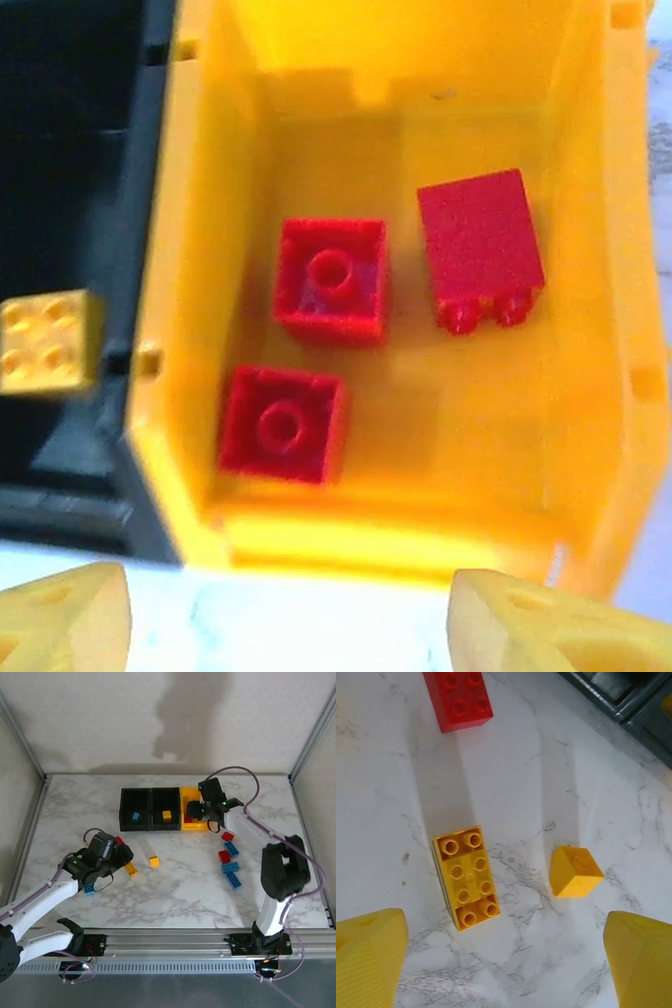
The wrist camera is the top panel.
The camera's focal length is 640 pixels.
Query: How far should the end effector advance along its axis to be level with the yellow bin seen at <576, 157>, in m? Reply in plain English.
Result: The remaining forward travel before the fingers are even with the yellow bin seen at <576, 157> is 0.12 m.
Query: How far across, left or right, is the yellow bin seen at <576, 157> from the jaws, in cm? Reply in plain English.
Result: The side offset from the fingertips to the yellow bin seen at <576, 157> works out to 8 cm to the right.
